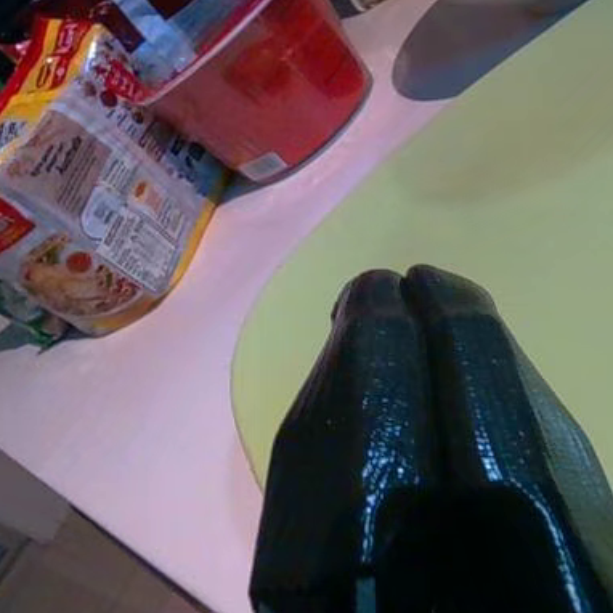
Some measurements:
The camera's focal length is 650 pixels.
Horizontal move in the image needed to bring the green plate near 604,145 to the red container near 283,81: left.
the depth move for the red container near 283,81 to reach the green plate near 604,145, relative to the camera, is closer
